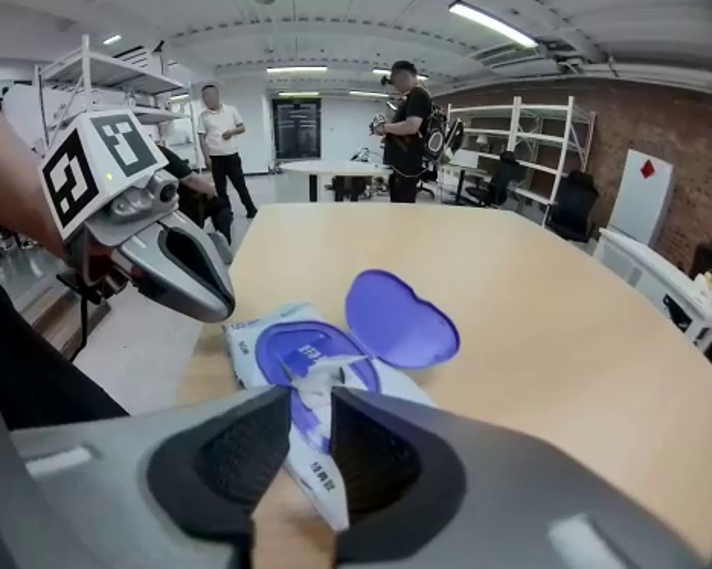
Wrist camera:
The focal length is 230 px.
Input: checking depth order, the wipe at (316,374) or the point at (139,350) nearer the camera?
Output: the wipe at (316,374)
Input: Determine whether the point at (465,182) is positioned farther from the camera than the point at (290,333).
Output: yes
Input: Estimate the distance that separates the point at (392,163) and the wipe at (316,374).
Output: 196.2cm
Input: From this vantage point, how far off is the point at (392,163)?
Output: 177.7cm
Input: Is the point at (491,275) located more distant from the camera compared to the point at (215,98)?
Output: no
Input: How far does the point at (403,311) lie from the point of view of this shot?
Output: 21.5cm
